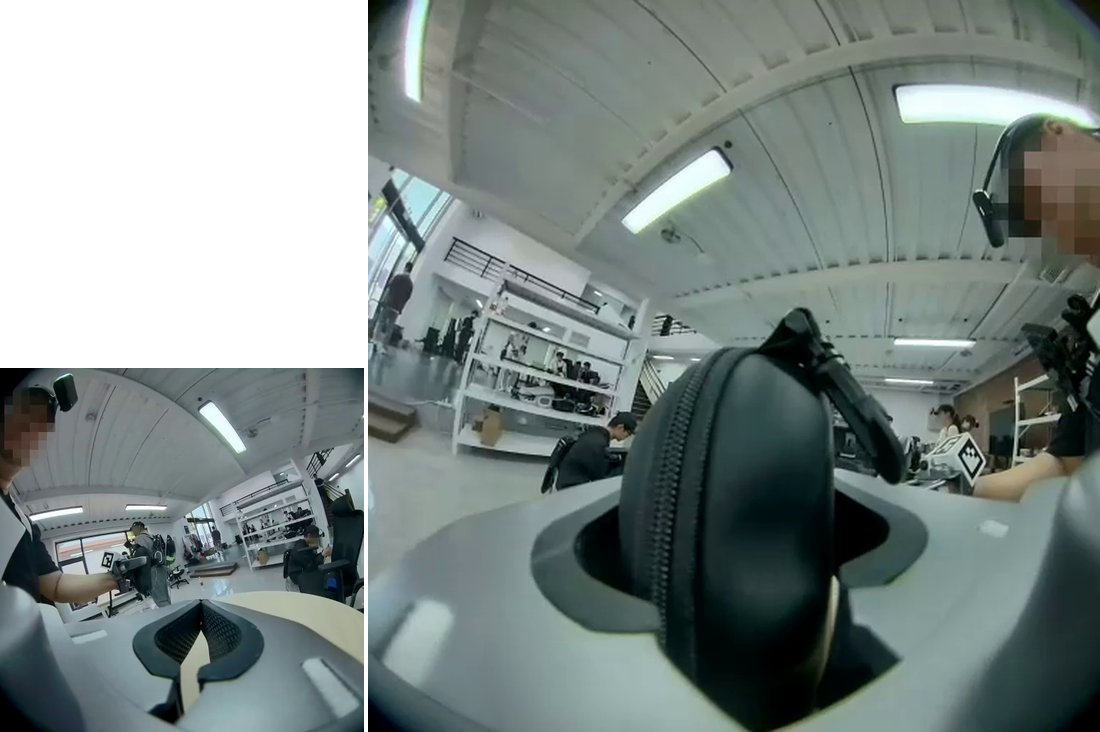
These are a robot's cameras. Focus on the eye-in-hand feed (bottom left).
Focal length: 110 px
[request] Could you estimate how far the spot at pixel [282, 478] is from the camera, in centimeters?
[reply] 474 centimeters.
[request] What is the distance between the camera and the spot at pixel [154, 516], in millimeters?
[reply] 4520 millimeters.
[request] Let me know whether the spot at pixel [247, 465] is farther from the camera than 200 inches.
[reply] Nope.
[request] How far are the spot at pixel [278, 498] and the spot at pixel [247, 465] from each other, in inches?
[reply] 227 inches.
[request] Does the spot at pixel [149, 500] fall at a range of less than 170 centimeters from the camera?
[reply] Nope.
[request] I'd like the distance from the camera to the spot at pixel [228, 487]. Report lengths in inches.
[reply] 117 inches.
